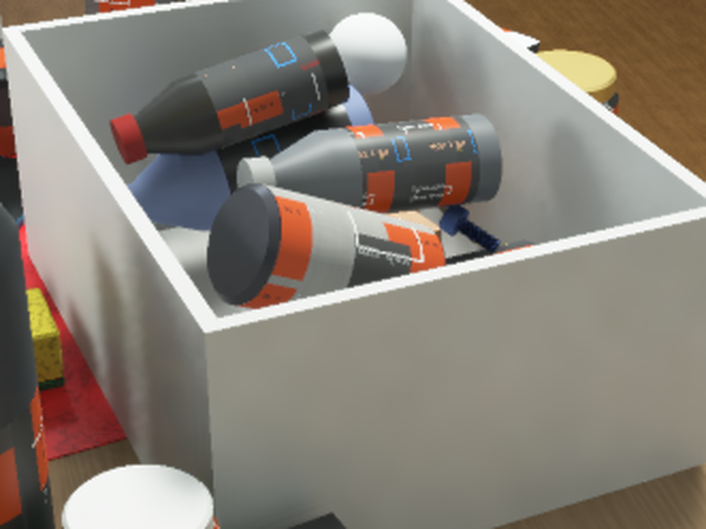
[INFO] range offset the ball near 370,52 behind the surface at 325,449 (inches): 11.3
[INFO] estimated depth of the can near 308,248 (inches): 33.9
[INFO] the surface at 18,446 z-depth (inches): 29.4
